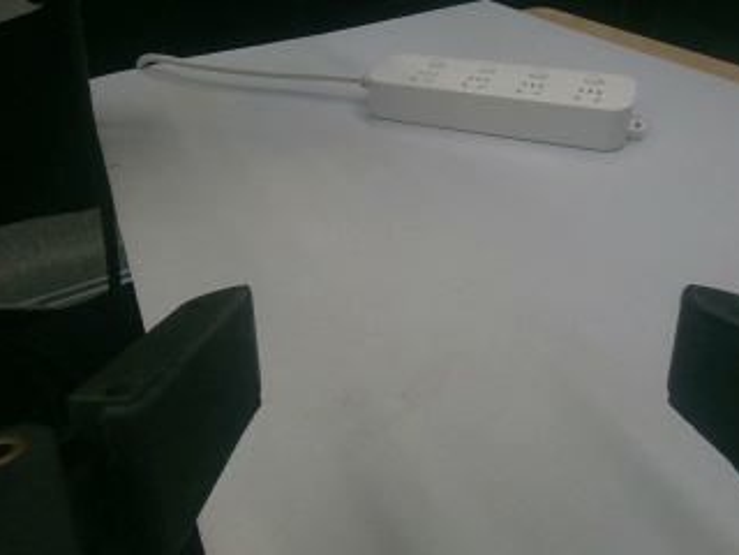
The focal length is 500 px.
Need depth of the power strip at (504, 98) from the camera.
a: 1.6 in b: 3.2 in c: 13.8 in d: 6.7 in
c: 13.8 in
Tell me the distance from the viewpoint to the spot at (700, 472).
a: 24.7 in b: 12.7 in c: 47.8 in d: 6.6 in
d: 6.6 in
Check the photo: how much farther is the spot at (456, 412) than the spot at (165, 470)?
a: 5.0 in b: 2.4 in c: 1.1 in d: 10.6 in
a: 5.0 in
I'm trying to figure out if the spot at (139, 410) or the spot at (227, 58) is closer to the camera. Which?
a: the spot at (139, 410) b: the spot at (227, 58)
a: the spot at (139, 410)
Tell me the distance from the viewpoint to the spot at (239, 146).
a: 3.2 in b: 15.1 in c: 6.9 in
b: 15.1 in
